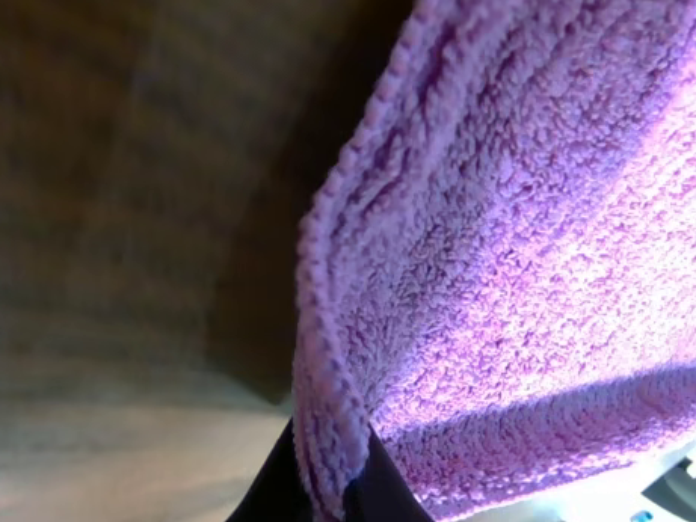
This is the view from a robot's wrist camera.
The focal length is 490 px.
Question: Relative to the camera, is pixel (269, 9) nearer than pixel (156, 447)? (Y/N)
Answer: Y

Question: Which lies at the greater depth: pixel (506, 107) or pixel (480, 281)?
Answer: pixel (480, 281)

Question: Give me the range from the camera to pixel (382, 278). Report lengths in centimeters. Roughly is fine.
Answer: 8 cm

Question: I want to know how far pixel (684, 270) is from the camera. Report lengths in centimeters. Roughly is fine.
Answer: 16 cm

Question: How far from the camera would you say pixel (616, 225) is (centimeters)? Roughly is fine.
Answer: 12 cm

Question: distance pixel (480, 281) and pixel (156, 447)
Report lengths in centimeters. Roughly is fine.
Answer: 7 cm

